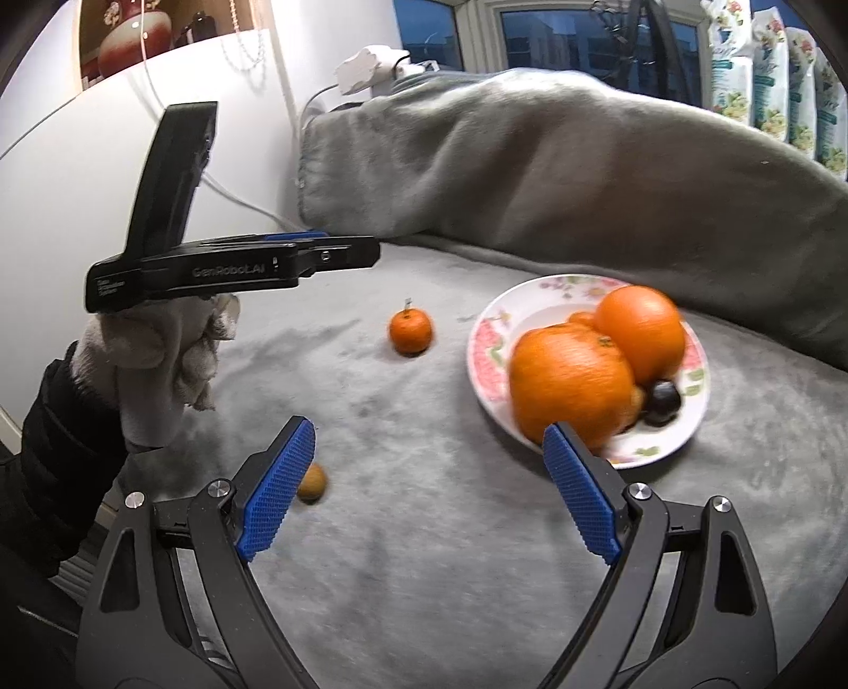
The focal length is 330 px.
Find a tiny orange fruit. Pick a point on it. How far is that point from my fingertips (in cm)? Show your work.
Where the fingertips would meet: pixel (428, 424), depth ≈ 12.9 cm
Tiny orange fruit: pixel (411, 326), depth ≈ 25.4 cm
Ahead = object depth − fingertip depth = 25.4 − 12.9 = 12.5 cm
Right of the fingertips ≈ -1.3 cm
Down from the fingertips ≈ -4.3 cm
Total distance = √(ahead² + right² + down²) = √(12.5² + (-1.3)² + (-4.3)²) = 13.3 cm
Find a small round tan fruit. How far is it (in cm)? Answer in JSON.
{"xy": [313, 484], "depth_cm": 17.0}
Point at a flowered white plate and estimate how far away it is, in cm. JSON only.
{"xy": [543, 302], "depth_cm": 25.8}
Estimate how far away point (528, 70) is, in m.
0.237
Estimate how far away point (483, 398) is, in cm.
18.6
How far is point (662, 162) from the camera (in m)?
0.189
